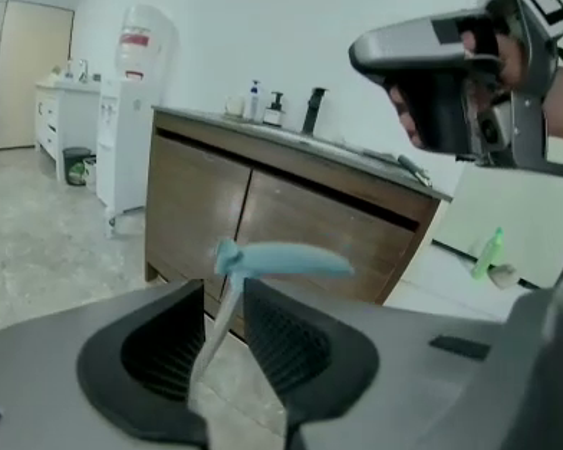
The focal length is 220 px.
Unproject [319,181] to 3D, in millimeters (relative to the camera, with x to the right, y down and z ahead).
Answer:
(82, -88, 458)

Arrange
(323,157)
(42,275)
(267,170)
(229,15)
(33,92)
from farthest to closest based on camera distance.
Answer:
(33,92)
(229,15)
(42,275)
(267,170)
(323,157)

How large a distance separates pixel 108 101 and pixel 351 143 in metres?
1.336

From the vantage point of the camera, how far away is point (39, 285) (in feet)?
1.903

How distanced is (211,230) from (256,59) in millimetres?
814

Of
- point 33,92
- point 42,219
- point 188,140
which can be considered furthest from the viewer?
point 33,92

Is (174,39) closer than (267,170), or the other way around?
(267,170)

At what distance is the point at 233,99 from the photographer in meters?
0.835

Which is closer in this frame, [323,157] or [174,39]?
[323,157]

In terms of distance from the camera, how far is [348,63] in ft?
2.373

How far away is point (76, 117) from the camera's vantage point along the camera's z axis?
106.3 cm

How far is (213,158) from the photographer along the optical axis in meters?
0.533

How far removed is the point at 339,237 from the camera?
0.492 m

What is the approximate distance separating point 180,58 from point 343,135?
1035 millimetres

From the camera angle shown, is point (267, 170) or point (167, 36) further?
point (167, 36)

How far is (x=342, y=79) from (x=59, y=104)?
1.899m

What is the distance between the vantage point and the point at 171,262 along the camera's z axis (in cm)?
76.4

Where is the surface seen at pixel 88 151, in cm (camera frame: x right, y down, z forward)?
(-157.6, -54.3, 125.6)

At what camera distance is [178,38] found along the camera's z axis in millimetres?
874

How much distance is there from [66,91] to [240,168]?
1.690 m

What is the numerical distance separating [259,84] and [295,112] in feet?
0.742

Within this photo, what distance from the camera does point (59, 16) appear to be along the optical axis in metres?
0.922

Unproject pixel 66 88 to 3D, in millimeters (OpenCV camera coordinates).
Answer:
(-1533, -937, 860)
